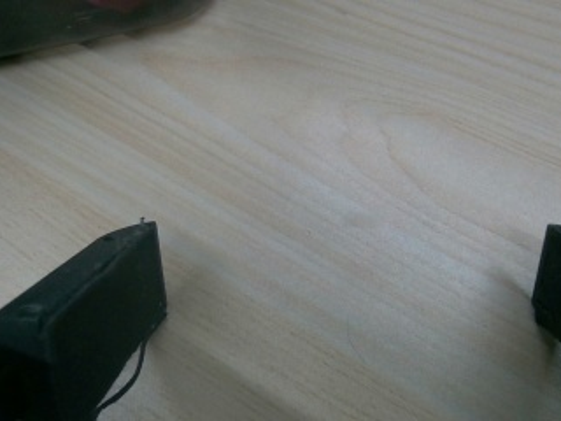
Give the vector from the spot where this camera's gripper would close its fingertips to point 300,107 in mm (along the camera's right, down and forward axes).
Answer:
(-12, -41, 15)

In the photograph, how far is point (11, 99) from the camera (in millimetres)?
138

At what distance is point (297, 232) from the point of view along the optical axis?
10.6 cm

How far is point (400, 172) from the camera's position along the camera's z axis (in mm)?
112

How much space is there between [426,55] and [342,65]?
0.102ft

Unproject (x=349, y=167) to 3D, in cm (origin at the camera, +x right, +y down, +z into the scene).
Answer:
(2.1, -1.3, 11.4)

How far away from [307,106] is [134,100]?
0.059 m

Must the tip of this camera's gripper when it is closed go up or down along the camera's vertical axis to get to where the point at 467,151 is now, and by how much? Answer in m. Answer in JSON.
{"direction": "up", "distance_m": 0.025}

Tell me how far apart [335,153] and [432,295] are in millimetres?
50

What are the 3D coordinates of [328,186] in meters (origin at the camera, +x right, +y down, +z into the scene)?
(0.015, -0.007, 0.112)

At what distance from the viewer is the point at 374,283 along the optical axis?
0.321 ft

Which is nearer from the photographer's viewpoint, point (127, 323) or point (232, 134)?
point (127, 323)

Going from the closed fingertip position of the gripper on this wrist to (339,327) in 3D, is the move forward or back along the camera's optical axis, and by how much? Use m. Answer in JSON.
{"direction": "back", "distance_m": 0.017}

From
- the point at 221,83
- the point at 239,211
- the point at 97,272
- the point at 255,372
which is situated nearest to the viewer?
the point at 97,272

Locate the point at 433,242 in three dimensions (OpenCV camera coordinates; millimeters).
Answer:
(42, 9, 101)

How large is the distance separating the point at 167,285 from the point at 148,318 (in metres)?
0.024

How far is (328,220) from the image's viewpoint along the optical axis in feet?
0.351

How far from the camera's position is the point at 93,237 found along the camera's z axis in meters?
0.111

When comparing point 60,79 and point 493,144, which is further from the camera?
point 60,79

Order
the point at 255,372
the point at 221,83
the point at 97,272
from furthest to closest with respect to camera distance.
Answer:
the point at 221,83 → the point at 255,372 → the point at 97,272

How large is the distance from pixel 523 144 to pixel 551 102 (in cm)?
2.2

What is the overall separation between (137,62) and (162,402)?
11.3 cm

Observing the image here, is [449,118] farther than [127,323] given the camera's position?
Yes

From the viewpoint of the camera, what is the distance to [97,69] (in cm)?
14.2

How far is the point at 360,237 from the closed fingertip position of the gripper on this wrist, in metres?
0.008

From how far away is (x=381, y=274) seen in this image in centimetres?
9.9

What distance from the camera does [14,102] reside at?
0.137 m
